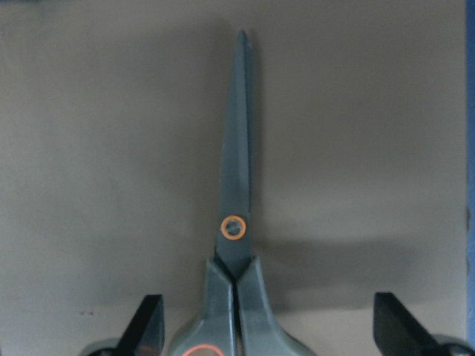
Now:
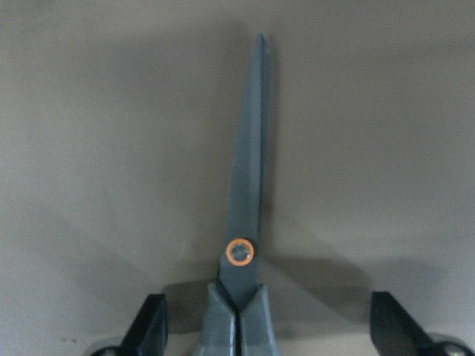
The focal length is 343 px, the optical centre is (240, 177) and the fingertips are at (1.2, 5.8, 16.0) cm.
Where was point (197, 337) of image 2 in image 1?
[198, 308]
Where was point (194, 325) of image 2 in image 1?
[195, 296]
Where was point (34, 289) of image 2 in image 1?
[53, 269]
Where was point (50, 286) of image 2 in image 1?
[67, 266]
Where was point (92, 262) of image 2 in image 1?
[102, 243]
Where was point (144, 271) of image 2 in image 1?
[148, 248]
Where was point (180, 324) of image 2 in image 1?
[181, 294]
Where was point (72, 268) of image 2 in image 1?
[85, 248]
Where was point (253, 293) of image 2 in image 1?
[247, 264]
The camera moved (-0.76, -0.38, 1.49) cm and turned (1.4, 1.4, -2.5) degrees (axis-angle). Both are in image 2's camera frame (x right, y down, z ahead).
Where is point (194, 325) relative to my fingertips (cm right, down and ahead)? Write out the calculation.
Same point in image 1: (195, 296)
Lens distortion: small
Corrected for the turn = (195, 296) rotated by (-1.4, -1.4, 2.5) degrees = (181, 304)
Shift in y = 304 - 325 = -21 px
Pixels from centre = 304 - 177 = 127 px
Depth = (focal length · move down - pixels from centre · move ahead) / shift = (343 · (-0.38) - 127 · 1.49) / (-21) = (-130.34 - 189.23) / (-21) = -319.57 / (-21) = 15.2 cm
Right of the camera = (x - centre x) · depth / focal length = (194 - 240) · 15.2 / 343 = -2.0 cm
Down from the camera = (y - centre y) · depth / focal length = (325 - 177) · 15.2 / 343 = 6.6 cm
From the fingertips = (right, down, depth) - fingertips = (-2.0, 6.6, 15.2) - (1.2, 5.8, 16.0) = (-3.2, 0.8, -0.8) cm
Is that point where the fingertips would close? maybe
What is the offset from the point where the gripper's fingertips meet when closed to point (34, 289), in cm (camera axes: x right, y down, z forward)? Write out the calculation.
Same point in image 1: (53, 269)
Lens distortion: small
Corrected for the turn = (53, 269) rotated by (-1.4, -1.4, 2.5) degrees = (37, 271)
Shift in y = 271 - 289 = -18 px
Pixels from centre = 271 - 177 = 94 px
Depth = (focal length · move down - pixels from centre · move ahead) / shift = (343 · (-0.38) - 94 · 1.49) / (-18) = (-130.34 - 140.06) / (-18) = -270.4 / (-18) = 15.0 cm
Right of the camera = (x - centre x) · depth / focal length = (34 - 240) · 15.0 / 343 = -9.0 cm
Down from the camera = (y - centre y) · depth / focal length = (289 - 177) · 15.0 / 343 = 4.9 cm
From the fingertips = (right, down, depth) - fingertips = (-9.0, 4.9, 15.0) - (1.2, 5.8, 16.0) = (-10.2, -0.9, -1.0) cm
Is that point where the fingertips would close? no
